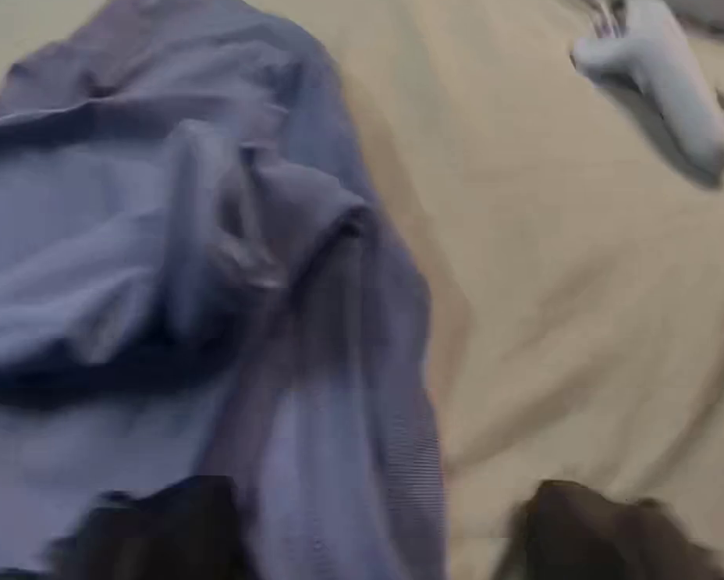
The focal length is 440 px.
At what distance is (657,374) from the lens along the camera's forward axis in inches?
4.08

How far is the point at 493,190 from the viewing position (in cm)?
13.9

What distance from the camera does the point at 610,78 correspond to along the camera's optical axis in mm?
193

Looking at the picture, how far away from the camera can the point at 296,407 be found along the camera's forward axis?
99 millimetres

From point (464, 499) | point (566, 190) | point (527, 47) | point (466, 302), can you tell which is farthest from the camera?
point (527, 47)

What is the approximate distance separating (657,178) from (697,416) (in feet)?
0.328

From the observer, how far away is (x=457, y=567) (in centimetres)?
8.4

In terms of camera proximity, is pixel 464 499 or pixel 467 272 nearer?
pixel 464 499

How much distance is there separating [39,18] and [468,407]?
1.374ft

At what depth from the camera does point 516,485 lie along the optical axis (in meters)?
0.090

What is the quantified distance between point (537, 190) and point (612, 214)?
28 millimetres

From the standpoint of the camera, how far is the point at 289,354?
0.106 m

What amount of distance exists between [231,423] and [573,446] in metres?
0.081

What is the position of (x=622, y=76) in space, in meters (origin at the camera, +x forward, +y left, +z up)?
(0.192, -0.138, 0.115)

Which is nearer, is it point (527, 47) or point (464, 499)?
point (464, 499)

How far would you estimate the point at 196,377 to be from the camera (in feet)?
0.350

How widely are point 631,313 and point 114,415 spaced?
14.7 cm

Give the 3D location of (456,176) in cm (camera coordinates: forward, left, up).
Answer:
(14.2, -3.1, 3.8)

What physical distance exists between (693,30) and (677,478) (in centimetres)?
38.7

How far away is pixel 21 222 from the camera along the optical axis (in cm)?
13.6

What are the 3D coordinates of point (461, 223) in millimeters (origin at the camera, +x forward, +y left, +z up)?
(130, -30, 20)

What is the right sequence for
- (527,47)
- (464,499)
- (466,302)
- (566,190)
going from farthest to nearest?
(527,47)
(566,190)
(466,302)
(464,499)

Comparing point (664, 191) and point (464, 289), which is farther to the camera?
point (664, 191)
